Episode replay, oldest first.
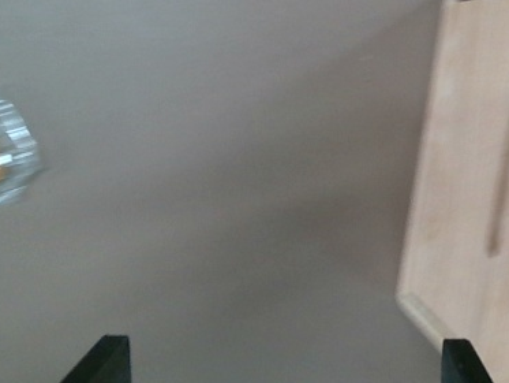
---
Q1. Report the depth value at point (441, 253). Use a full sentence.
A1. Relative to the camera, point (441, 253) sits at a depth of 19.0 inches.

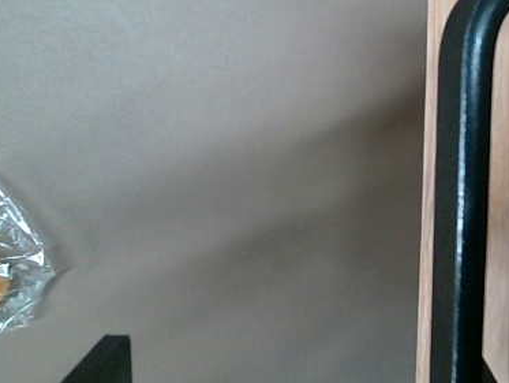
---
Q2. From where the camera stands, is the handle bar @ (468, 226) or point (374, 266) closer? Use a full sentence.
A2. Depth-wise, of the handle bar @ (468, 226) and point (374, 266), the nearer is the handle bar @ (468, 226).

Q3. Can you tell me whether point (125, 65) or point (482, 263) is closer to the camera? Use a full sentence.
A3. For point (125, 65) versus point (482, 263), closer to the camera is point (482, 263).

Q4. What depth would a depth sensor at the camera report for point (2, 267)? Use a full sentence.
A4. The camera is separated from point (2, 267) by 12.6 inches.

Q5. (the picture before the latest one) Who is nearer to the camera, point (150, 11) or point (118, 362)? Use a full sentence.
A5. Of point (118, 362) and point (150, 11), the one nearer the lens is point (118, 362).

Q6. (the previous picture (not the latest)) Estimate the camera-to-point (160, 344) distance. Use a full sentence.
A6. Seen from the camera, point (160, 344) lies at a depth of 20.8 inches.

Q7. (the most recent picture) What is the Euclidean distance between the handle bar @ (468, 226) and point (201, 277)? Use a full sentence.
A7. Between the handle bar @ (468, 226) and point (201, 277), the distance is 10.6 inches.

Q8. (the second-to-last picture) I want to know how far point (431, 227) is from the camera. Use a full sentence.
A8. From the lens, point (431, 227) is about 19.8 inches away.

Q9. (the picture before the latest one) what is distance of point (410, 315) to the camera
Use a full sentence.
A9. The z-distance from the camera to point (410, 315) is 21.3 inches.

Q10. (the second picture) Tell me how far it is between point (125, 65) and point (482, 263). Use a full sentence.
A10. Measured point to point, point (125, 65) and point (482, 263) are 10.6 inches apart.

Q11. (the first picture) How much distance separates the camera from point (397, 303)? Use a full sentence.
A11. Relative to the camera, point (397, 303) sits at a depth of 22.3 inches.

